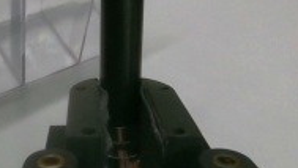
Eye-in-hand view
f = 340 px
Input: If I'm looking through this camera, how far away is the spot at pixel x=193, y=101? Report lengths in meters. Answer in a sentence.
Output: Measured from the camera, the spot at pixel x=193, y=101 is 0.243m away.
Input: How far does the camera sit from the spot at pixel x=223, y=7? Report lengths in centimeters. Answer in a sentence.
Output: From the viewpoint of this photo, the spot at pixel x=223, y=7 is 31.3cm away.
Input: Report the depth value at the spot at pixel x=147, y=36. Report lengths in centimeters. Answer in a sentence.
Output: Measured from the camera, the spot at pixel x=147, y=36 is 26.6cm away.
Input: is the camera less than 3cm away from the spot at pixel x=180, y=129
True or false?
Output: false
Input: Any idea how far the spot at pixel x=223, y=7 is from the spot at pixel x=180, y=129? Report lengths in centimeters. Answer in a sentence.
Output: The straight-line distance between the spot at pixel x=223, y=7 and the spot at pixel x=180, y=129 is 25.9cm.
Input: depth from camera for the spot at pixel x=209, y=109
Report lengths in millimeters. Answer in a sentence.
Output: From the lens, the spot at pixel x=209, y=109 is about 243mm away.
